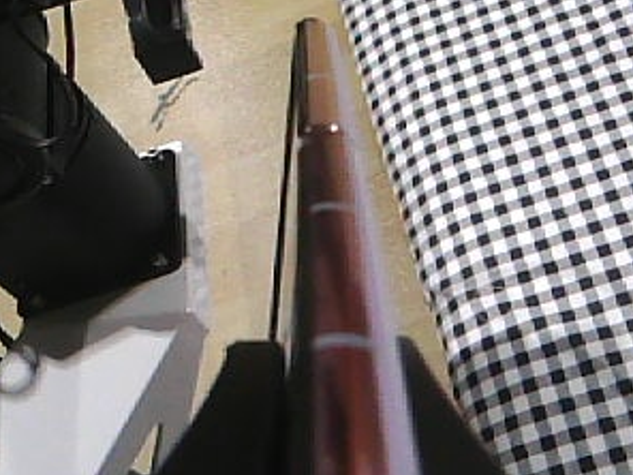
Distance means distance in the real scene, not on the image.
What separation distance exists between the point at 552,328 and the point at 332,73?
0.607 meters

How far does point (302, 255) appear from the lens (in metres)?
0.114

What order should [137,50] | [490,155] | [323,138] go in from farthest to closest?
[490,155]
[137,50]
[323,138]

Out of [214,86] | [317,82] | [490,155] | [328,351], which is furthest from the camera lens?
[214,86]

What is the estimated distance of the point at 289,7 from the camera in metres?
1.782

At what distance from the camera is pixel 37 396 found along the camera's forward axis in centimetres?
58.5

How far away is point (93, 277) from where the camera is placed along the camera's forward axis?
1.895ft

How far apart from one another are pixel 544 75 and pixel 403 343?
0.778m

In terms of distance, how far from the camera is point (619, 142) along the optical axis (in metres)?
0.804

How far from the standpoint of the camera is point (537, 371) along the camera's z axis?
735 mm

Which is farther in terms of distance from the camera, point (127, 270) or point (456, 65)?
point (456, 65)

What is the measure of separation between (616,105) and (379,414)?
0.769m

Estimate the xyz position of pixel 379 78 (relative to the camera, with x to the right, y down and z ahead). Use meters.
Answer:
(0.056, -0.139, 0.915)

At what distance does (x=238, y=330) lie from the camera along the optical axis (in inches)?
57.96

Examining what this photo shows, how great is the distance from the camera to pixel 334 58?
17.3 centimetres

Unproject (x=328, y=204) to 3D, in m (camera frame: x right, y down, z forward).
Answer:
(0.001, -0.004, 0.120)

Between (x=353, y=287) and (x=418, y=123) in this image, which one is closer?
(x=353, y=287)

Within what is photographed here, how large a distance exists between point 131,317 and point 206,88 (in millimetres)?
1201

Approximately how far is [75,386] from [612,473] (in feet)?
1.115

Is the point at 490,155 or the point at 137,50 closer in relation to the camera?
the point at 137,50

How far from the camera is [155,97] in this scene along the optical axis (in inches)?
69.50

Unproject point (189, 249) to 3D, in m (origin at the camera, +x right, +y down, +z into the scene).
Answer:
(-0.070, 0.006, 0.591)
